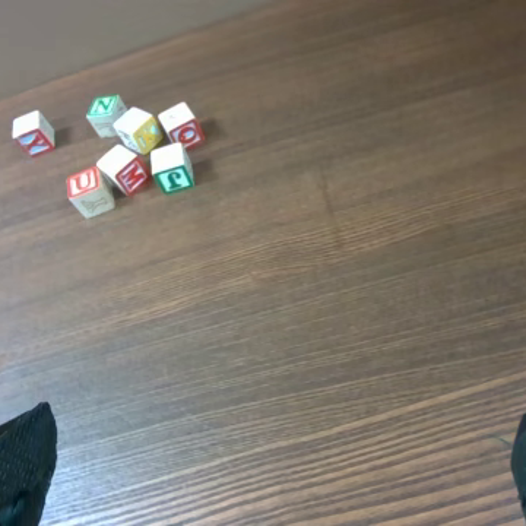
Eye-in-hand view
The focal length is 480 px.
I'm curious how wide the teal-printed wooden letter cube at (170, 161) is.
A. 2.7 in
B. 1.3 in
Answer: B
